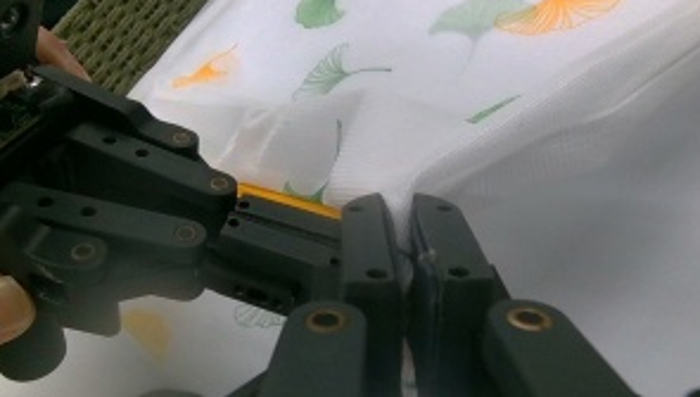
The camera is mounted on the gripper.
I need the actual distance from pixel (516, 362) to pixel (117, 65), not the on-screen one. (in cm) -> 44.3 cm.
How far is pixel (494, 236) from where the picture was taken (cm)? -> 18.4 cm.
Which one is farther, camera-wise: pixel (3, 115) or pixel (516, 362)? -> Pixel (3, 115).
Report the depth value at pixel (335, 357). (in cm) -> 6.3 cm.
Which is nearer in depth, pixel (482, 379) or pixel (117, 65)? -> Pixel (482, 379).
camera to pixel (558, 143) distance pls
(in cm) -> 17.2 cm.
